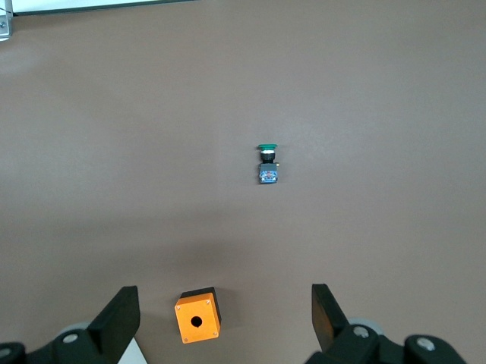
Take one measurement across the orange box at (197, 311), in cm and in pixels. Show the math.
Real span ≈ 9.7 cm
Edges: (193, 290), (203, 339)
Span in pixels = √((203 - 193)² + (339 - 290)²) = 50 px
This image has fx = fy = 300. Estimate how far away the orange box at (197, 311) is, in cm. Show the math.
Depth = focal length · real span / span in pixels = 300 · 9.7 / 50 = 58.2 cm
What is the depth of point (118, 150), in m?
0.62
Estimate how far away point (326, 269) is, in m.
0.62
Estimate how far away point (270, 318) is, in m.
0.63
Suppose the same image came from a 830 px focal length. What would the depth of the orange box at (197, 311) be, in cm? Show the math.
Depth = focal length · real span / span in pixels = 830 · 9.7 / 50 = 161.0 cm
